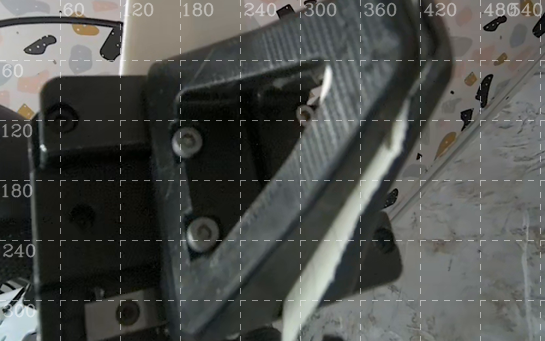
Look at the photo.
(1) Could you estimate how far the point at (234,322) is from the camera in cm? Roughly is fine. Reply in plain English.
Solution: The point at (234,322) is at a depth of 10 centimeters.
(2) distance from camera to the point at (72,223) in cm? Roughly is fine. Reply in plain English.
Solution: Measured from the camera, the point at (72,223) is 11 centimeters away.
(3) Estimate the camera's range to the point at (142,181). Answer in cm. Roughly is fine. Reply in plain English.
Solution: From the viewpoint of this photo, the point at (142,181) is 12 centimeters away.
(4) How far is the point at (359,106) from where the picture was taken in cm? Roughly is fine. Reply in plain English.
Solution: The estimated depth of the point at (359,106) from the camera is 7 centimeters.
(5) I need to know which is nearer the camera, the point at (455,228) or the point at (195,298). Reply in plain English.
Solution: Comparing how far the point at (455,228) and the point at (195,298) are from the camera, the nearer is the point at (195,298).
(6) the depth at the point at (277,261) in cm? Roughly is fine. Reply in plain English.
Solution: The point at (277,261) has a depth from the camera of 9 centimeters.
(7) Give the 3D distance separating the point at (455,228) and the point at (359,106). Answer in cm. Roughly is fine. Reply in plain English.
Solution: From the point at (455,228) to the point at (359,106) it is 61 centimeters.
